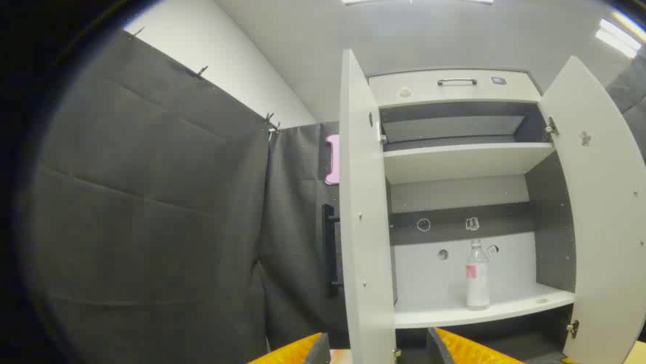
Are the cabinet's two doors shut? No, both of the cabinet's doors are standing open.
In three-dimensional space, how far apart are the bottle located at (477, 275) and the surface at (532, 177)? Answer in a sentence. They're about 17.9 inches apart.
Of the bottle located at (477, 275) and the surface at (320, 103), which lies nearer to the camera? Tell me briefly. The bottle located at (477, 275), by the look of it.
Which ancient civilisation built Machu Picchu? Machu Picchu was built by the Inca.
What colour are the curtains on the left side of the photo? The curtains are dark grey.
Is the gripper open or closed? The gripper is open, with a gap between its two fingers.
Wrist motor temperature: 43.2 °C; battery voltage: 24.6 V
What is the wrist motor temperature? 43.2 °C
